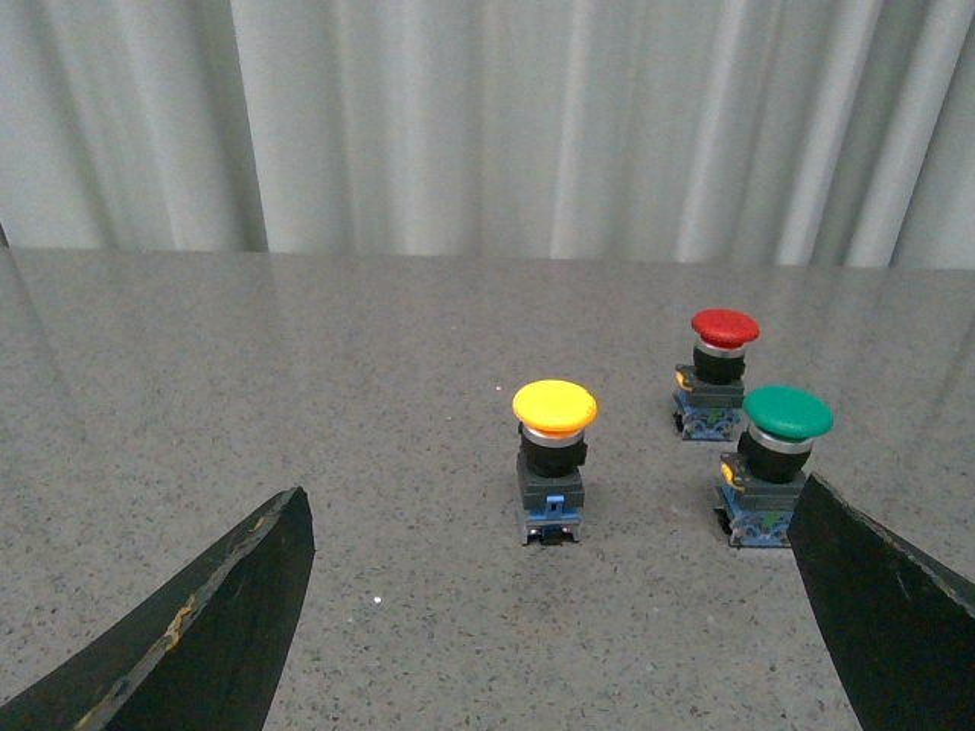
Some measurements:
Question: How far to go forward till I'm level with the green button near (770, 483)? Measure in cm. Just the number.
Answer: 14.5

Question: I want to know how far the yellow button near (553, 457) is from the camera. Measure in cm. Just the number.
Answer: 28.1

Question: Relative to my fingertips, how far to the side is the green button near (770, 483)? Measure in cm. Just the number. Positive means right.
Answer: 12.6

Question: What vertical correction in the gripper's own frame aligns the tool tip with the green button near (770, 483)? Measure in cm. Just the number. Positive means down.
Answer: 11.9

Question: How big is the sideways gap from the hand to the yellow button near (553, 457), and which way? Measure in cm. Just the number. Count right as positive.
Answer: 2.2

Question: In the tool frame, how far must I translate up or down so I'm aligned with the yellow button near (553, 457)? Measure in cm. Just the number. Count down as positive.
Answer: 10.4

